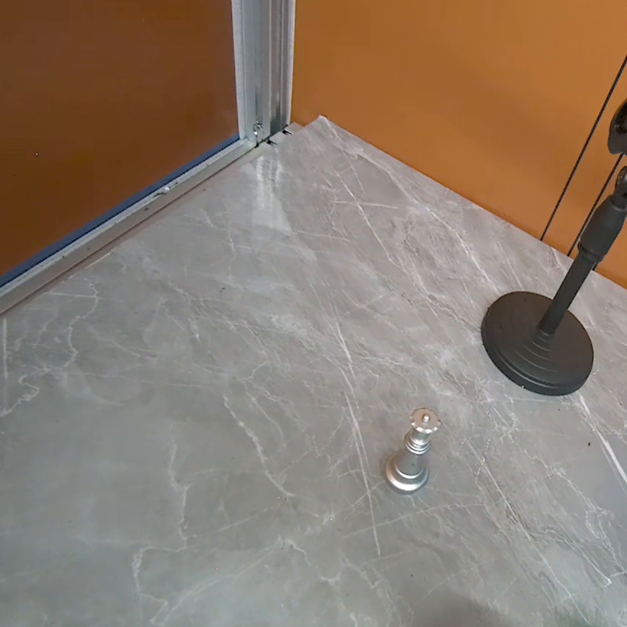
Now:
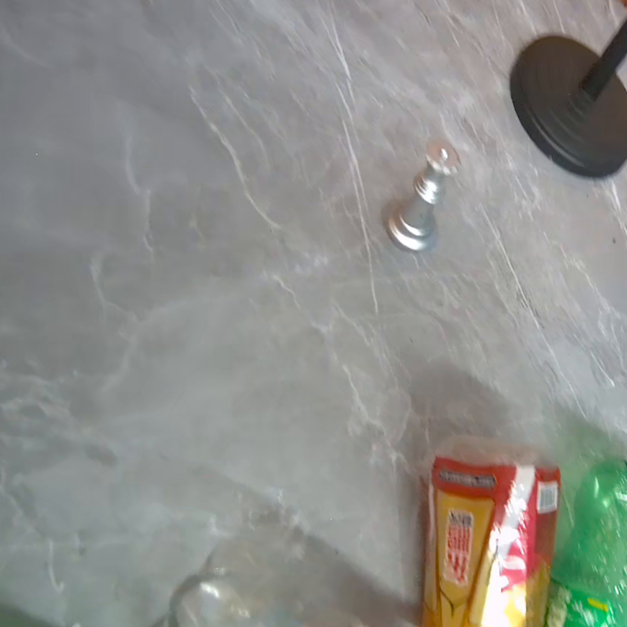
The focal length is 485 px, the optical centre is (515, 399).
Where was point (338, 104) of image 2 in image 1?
[342, 383]
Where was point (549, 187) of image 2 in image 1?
[524, 409]
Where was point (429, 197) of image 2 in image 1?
[417, 450]
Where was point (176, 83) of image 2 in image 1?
[213, 396]
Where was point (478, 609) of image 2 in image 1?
out of view
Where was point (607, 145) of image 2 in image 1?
[568, 367]
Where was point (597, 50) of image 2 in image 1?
[550, 295]
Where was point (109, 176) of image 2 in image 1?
[155, 481]
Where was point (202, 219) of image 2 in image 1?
[228, 502]
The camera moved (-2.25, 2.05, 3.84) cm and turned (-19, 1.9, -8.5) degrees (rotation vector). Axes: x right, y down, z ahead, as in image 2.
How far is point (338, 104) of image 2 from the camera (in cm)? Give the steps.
Same point in image 1: (342, 383)
Lens distortion: small, but non-square pixels can throw off triangulation
Depth by eye ≈ 30.1 cm
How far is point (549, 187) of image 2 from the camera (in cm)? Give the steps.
Same point in image 1: (524, 409)
Lens distortion: small, but non-square pixels can throw off triangulation
Depth by eye ≈ 36.7 cm
